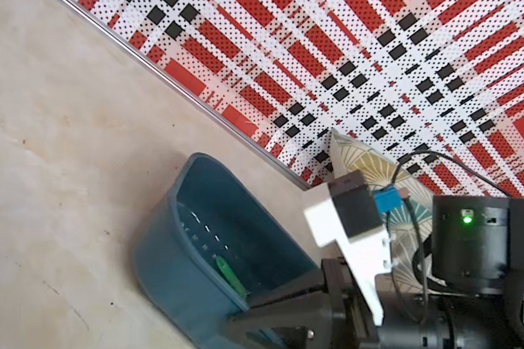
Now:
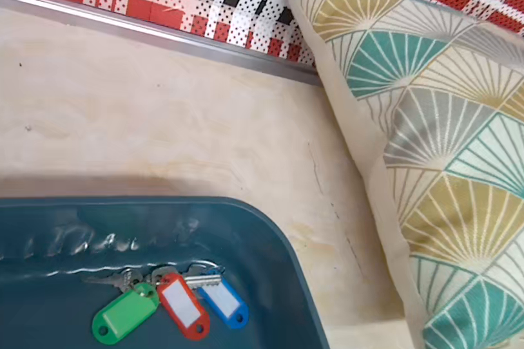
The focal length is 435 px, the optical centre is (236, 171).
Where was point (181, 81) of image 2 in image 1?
[254, 173]
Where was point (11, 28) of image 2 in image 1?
[168, 98]
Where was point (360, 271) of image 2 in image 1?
hidden
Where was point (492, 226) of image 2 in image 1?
hidden
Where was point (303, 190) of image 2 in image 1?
hidden
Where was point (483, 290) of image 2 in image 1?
out of view
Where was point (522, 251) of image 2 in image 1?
out of view
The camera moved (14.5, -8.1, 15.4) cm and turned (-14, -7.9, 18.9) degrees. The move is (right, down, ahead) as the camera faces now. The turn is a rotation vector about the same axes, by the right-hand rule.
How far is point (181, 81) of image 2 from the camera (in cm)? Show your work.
Match in image 1: (254, 173)
Lens distortion: small, but non-square pixels can throw off triangulation
Estimated depth ~ 45.7 cm
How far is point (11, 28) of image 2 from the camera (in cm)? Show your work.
Match in image 1: (168, 98)
Lens distortion: small, but non-square pixels can throw off triangulation
Estimated depth ~ 39.5 cm
